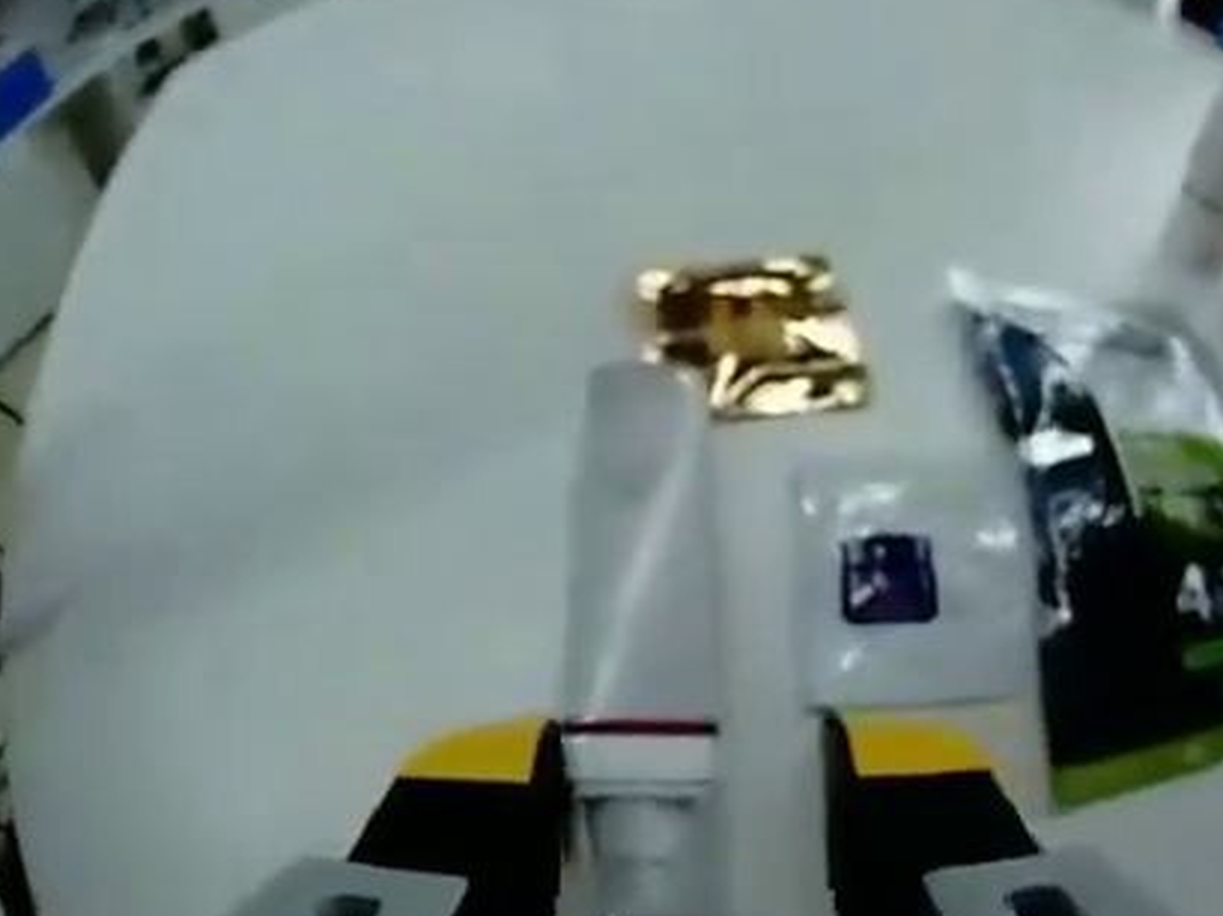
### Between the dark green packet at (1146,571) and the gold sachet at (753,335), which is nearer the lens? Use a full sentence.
In this photo, of the gold sachet at (753,335) and the dark green packet at (1146,571), the one closer to the camera is the dark green packet.

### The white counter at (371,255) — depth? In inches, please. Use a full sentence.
The camera sees the white counter at (371,255) at a depth of 8.7 in.

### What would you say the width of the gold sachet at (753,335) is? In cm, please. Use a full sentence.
The span of the gold sachet at (753,335) from edge to edge is 6.1 cm.

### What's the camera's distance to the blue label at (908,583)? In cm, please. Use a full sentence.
The camera sees the blue label at (908,583) at a depth of 13.7 cm.

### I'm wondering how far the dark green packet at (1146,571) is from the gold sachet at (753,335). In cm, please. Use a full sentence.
In the real scene, the gold sachet at (753,335) and the dark green packet at (1146,571) are separated by 13.2 cm, point to point.

